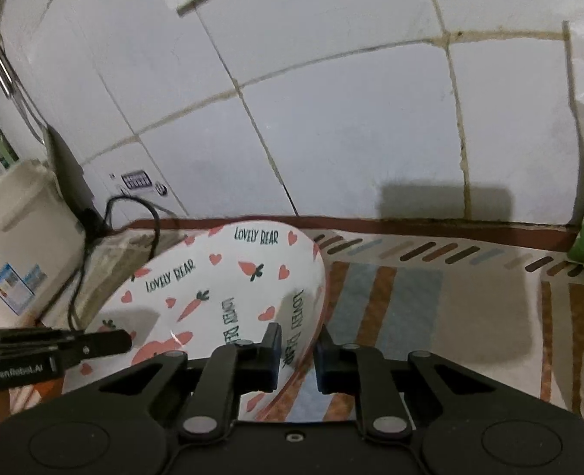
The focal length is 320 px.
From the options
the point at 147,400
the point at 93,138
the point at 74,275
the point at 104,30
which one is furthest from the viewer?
the point at 74,275

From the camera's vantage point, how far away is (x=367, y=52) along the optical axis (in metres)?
0.168

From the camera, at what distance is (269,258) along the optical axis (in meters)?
0.213

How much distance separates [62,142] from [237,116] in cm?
34.0

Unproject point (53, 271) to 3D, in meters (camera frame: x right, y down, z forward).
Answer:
(-0.364, 0.045, 0.390)

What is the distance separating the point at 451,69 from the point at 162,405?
206mm

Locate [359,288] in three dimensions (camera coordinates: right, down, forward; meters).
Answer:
(0.044, 0.033, 0.204)

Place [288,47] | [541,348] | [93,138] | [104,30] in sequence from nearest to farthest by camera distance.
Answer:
[541,348] < [288,47] < [104,30] < [93,138]

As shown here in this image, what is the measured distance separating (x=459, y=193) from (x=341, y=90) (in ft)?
0.360

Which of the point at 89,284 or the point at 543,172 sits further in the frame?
the point at 89,284

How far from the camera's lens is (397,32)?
15.1cm

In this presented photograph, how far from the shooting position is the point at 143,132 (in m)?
0.304

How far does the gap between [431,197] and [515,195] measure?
0.211 feet

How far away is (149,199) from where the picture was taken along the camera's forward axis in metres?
0.391

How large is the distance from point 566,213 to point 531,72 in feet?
0.348

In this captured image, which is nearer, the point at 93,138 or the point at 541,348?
the point at 541,348

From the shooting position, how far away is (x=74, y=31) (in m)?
0.225

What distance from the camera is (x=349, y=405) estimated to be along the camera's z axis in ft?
0.485

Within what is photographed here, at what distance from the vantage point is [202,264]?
24.1 centimetres

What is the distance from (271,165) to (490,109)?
0.178 m

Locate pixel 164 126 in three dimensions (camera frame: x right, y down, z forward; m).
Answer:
(-0.124, -0.110, 0.284)

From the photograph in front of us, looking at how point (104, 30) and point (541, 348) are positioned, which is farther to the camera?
point (104, 30)

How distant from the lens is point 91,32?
222 mm
